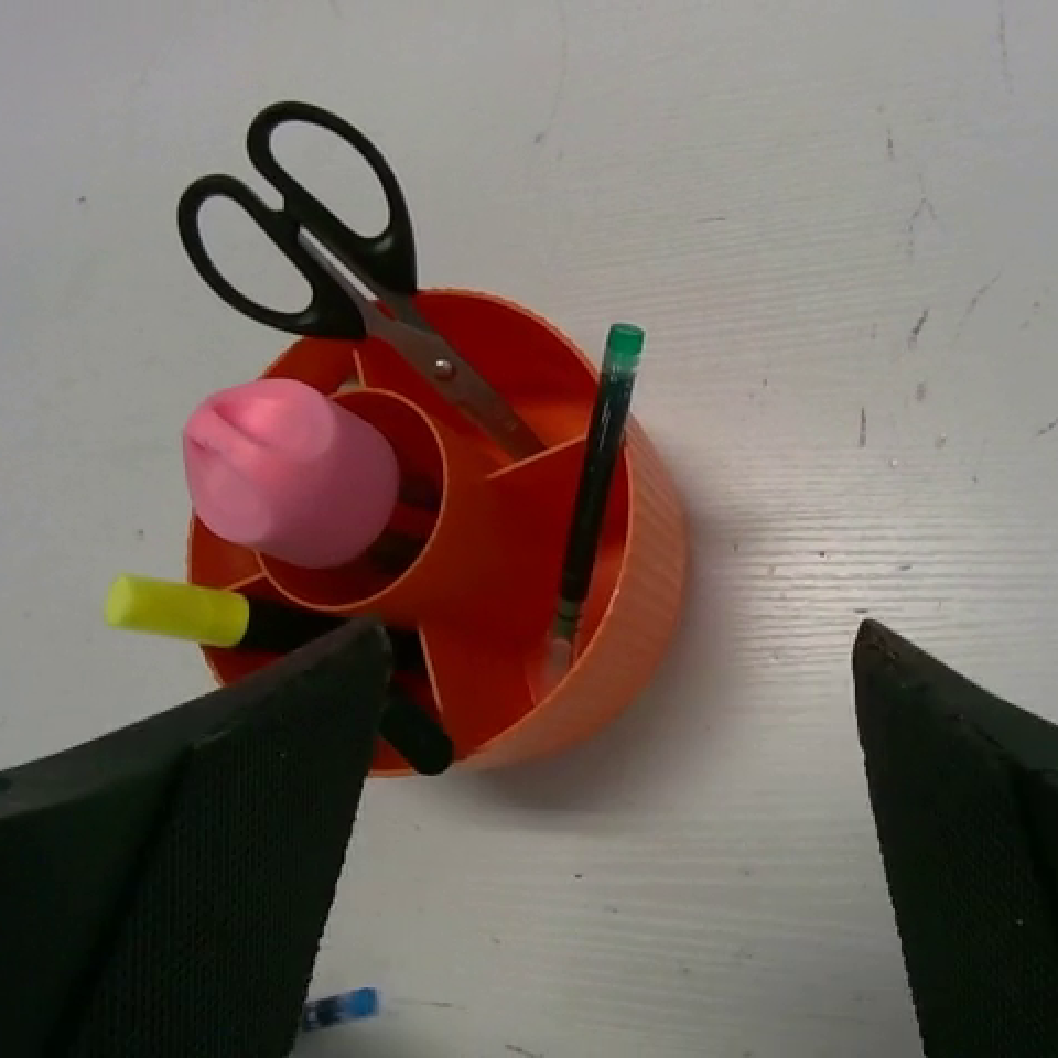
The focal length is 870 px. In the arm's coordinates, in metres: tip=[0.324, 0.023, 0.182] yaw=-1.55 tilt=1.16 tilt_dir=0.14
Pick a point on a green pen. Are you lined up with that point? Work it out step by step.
Green pen: pixel (622, 340)
Where the gripper would land, going straight down: (763, 707)
Offset right in the picture ≈ -0.017 m
Offset up in the picture ≈ 0.084 m
Picture right, in the arm's axes = (cos(yaw), sin(yaw)) = (cos(-1.55), sin(-1.55)) = (0.021, -1.000)
Picture up, in the arm's axes = (-sin(yaw), cos(yaw)) = (1.000, 0.021)
Move = offset right × picture right + offset up × picture up = -0.017 × (0.021, -1.000) + 0.084 × (1.000, 0.021) = (0.084, 0.019) m
New position = tip + move = (0.324, 0.023) + (0.084, 0.019) = (0.408, 0.042) m
Length of the move = √(0.084² + 0.019²) = 0.086 m
Lined up (within 0.02 m)? 0.086 ≥ 0.02, so no
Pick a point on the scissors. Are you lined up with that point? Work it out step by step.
Scissors: pixel (338, 309)
Where the gripper would land, going straight down: (763, 707)
Offset right in the picture ≈ -0.113 m
Offset up in the picture ≈ 0.113 m
Picture right, in the arm's axes = (cos(yaw), sin(yaw)) = (cos(-1.55), sin(-1.55)) = (0.021, -1.000)
Picture up, in the arm's axes = (-sin(yaw), cos(yaw)) = (1.000, 0.021)
Move = offset right × picture right + offset up × picture up = -0.113 × (0.021, -1.000) + 0.113 × (1.000, 0.021) = (0.111, 0.115) m
New position = tip + move = (0.324, 0.023) + (0.111, 0.115) = (0.435, 0.138) m
Length of the move = √(0.111² + 0.115²) = 0.160 m
Lined up (within 0.02 m)? 0.160 ≥ 0.02, so no
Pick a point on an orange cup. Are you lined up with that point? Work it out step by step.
Orange cup: pixel (474, 589)
Where the gripper would land, going straight down: (763, 707)
Offset right in the picture ≈ -0.070 m
Offset up in the picture ≈ 0.027 m
Picture right, in the arm's axes = (cos(yaw), sin(yaw)) = (cos(-1.55), sin(-1.55)) = (0.021, -1.000)
Picture up, in the arm's axes = (-sin(yaw), cos(yaw)) = (1.000, 0.021)
Move = offset right × picture right + offset up × picture up = -0.070 × (0.021, -1.000) + 0.027 × (1.000, 0.021) = (0.026, 0.071) m
New position = tip + move = (0.324, 0.023) + (0.026, 0.071) = (0.350, 0.094) m
Length of the move = √(0.026² + 0.071²) = 0.076 m
Lined up (within 0.02 m)? 0.076 ≥ 0.02, so no
